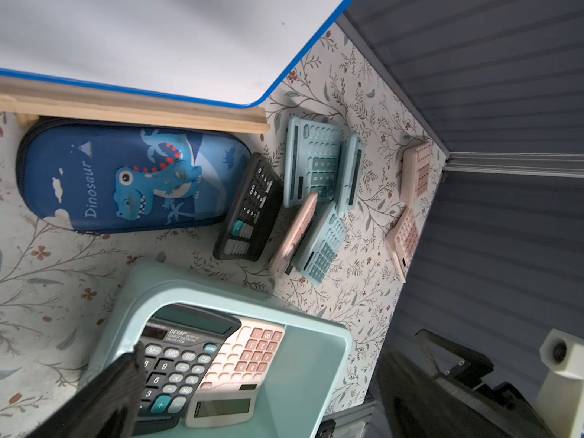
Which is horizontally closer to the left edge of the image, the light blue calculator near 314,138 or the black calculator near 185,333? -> the black calculator
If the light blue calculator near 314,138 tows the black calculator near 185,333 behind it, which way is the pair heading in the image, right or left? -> right
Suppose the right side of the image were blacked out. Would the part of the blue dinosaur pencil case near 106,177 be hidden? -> no
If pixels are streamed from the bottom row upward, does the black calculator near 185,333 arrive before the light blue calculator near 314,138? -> yes
